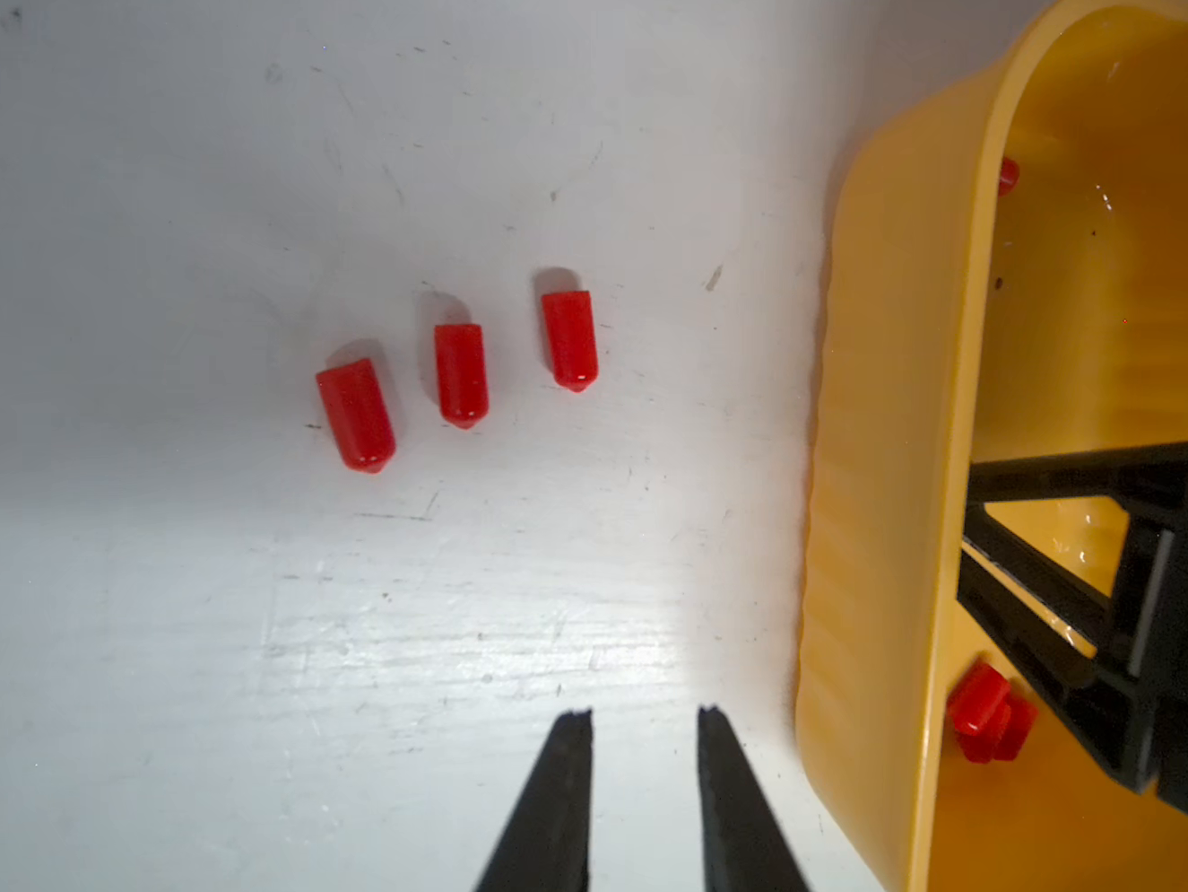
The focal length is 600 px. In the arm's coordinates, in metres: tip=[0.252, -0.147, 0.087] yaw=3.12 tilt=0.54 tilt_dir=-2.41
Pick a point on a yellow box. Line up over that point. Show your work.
Yellow box: at (1062, 318)
Going straight down, the gripper lands at: (535, 564)
Offset right in the image ≈ 0.199 m
Offset up in the image ≈ 0.062 m
Image right, in the arm's axes = (cos(yaw), sin(yaw)) = (cos(3.12), sin(3.12)) = (-1.000, 0.022)
Image up, in the arm's axes = (-sin(yaw), cos(yaw)) = (-0.022, -1.000)
Move = offset right · image right + offset up · image up = 0.199 · (-1.000, 0.022) + 0.062 · (-0.022, -1.000) = (-0.200, -0.058) m
Target = tip + move = (0.252, -0.147) + (-0.200, -0.058) = (0.052, -0.205) m
Length of the move = √((-0.200)² + (-0.058)²) = 0.208 m
Lined up to begin with (within 0.02 m)? 0.208 ≥ 0.02, so no
